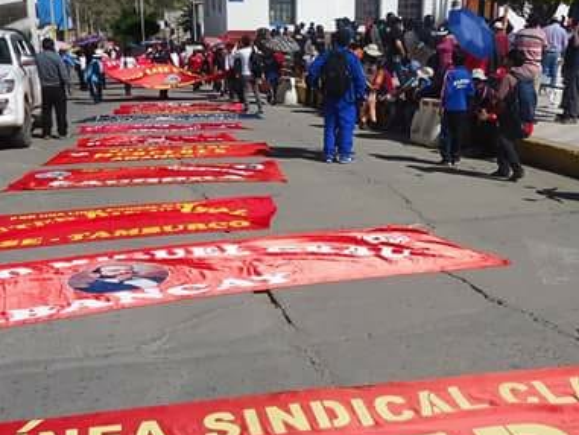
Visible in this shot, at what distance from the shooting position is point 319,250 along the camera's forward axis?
6.86 m

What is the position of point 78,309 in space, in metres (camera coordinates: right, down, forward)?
(-1.42, 0.62, 5.56)

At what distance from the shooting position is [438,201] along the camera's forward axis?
894cm

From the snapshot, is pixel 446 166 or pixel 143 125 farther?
pixel 143 125

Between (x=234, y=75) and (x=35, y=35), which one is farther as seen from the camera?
(x=35, y=35)

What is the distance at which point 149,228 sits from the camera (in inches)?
304

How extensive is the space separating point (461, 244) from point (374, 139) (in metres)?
7.90

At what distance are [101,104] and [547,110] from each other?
1318 centimetres

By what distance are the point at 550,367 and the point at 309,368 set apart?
1.33 meters

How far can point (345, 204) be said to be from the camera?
879 centimetres

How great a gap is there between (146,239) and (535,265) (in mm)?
3395

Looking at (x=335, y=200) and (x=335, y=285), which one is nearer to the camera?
(x=335, y=285)

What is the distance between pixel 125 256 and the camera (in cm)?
679

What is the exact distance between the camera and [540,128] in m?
13.4

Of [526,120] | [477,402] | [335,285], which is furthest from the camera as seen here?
[526,120]

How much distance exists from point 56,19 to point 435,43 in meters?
41.3

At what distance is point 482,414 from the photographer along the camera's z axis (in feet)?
12.4

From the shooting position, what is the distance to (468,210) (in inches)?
333

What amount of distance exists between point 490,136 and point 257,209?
522 cm

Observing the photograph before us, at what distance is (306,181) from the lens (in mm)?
10204

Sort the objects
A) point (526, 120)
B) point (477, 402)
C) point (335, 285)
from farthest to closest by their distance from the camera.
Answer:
point (526, 120) → point (335, 285) → point (477, 402)

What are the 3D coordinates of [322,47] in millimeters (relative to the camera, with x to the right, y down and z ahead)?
(1062, -5251, 25422)

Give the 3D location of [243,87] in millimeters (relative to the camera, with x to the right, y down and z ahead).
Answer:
(-1095, -3171, 20150)
